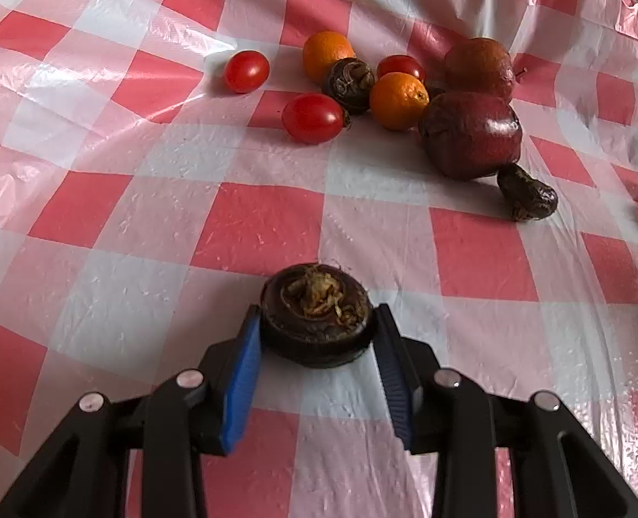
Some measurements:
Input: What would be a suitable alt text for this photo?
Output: A black gripper closes around a dark, round piece of produce, with assorted fruits and vegetables beyond it on a checked cloth.
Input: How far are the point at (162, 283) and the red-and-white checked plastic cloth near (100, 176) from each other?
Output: Approximately 9.7 centimeters.
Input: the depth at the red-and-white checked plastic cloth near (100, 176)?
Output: Approximately 17.5 centimeters.
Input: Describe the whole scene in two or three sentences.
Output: A black two-fingered gripper with blue pads is positioned around a dark, round, flattened piece of produce with a dried, stringy top. Farther back lies a loose group of small red tomatoes, orange fruits, dark reddish round produce and shrivelled dark pieces. Everything rests on a shiny, creased red-and-white checked covering.
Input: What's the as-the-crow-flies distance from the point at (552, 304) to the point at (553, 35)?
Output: Approximately 26.6 centimeters.
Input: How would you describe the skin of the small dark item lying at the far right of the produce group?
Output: Wrinkled and shrivelled
